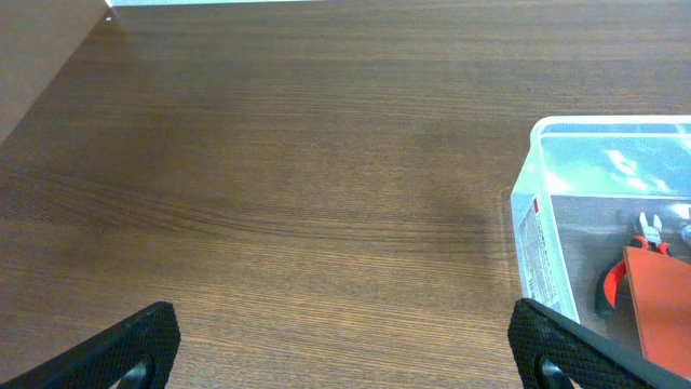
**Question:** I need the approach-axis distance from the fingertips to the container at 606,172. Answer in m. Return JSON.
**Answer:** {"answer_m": 0.220}

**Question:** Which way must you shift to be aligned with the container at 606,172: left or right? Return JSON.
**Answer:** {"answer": "right"}

